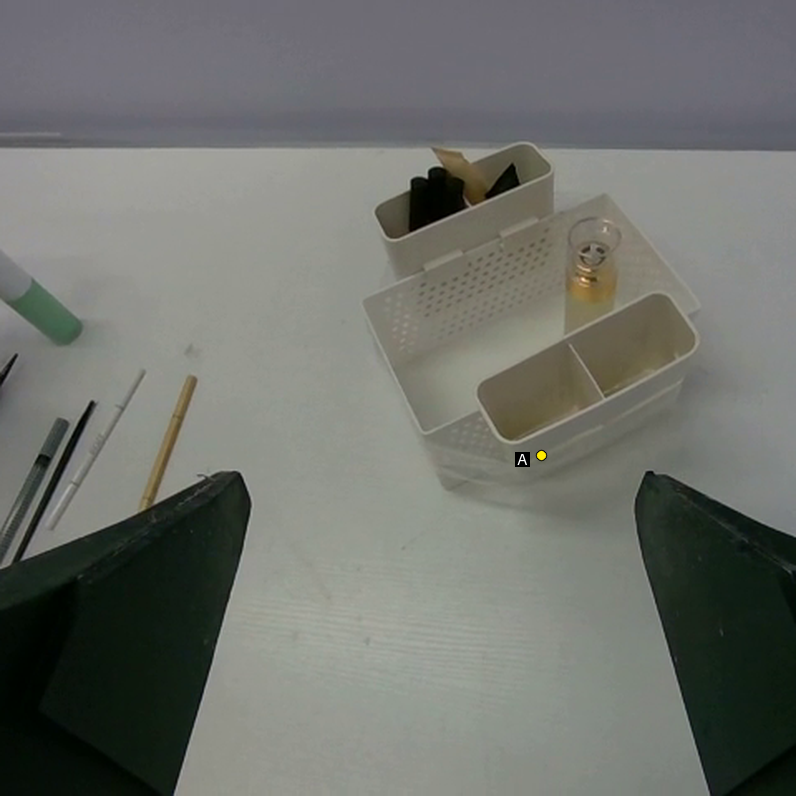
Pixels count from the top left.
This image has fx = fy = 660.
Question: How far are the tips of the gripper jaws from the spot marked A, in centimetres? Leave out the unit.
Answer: 25.6

